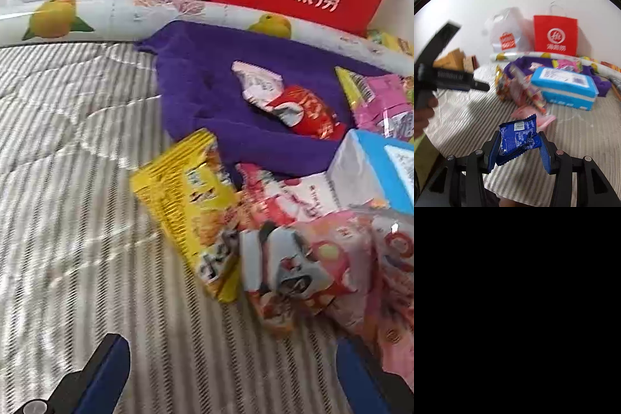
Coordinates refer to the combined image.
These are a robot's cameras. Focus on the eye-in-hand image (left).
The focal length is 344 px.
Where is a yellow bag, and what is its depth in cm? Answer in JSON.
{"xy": [192, 207], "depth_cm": 16.8}
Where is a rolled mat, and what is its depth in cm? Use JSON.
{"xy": [127, 20], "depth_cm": 29.5}
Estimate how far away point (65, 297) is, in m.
0.163
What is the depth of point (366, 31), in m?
0.433
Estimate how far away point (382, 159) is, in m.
0.199
